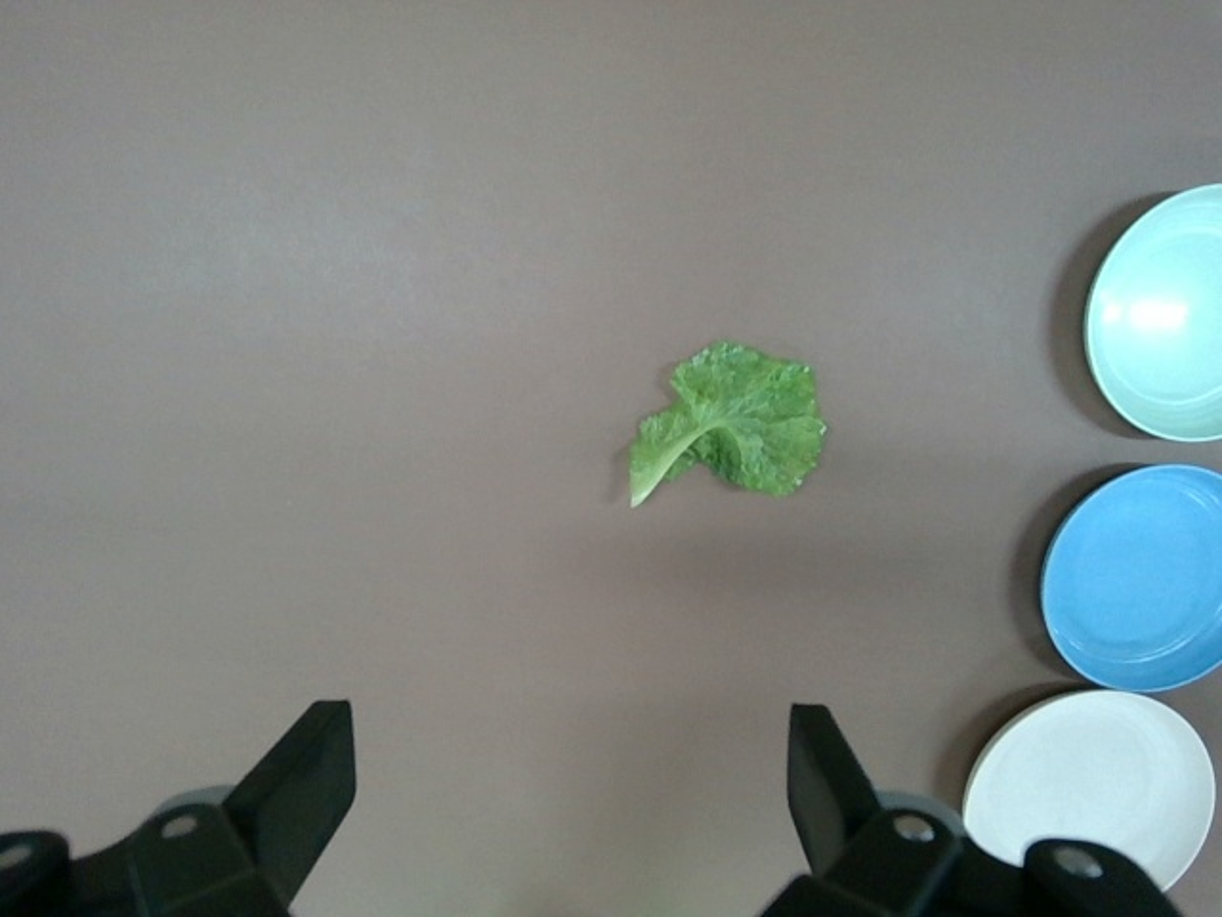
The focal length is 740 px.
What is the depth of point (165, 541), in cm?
58.8
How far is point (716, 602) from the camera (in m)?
0.623
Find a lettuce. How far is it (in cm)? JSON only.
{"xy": [745, 419], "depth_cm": 58.5}
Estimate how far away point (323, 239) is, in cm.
55.7
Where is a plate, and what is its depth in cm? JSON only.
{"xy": [1156, 291], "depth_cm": 58.7}
